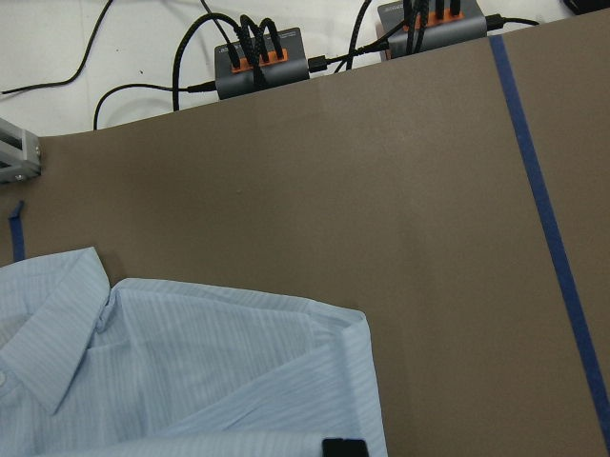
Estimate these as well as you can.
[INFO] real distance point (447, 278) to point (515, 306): 4.8 centimeters
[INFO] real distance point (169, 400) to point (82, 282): 11.0 centimeters
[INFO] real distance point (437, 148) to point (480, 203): 5.1 centimeters
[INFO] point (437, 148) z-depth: 32.8 centimeters
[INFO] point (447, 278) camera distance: 30.9 centimeters
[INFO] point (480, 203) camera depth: 31.6 centimeters
